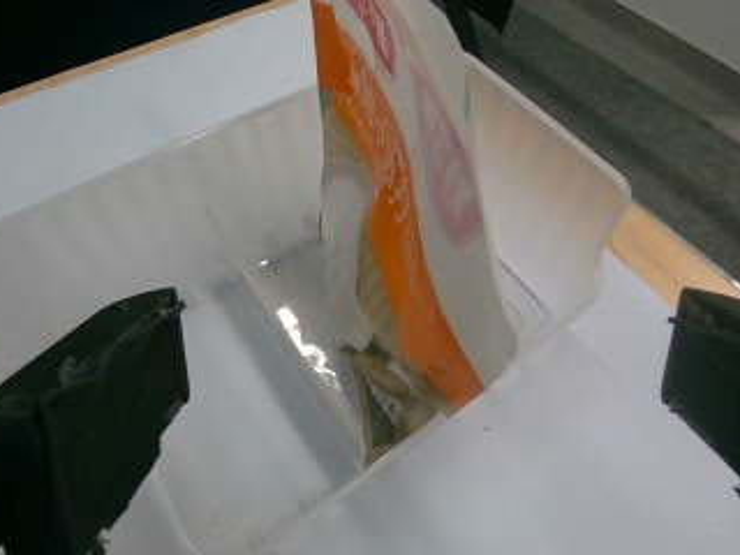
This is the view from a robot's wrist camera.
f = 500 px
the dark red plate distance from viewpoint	no dark red plate visible
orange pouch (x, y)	(417, 197)
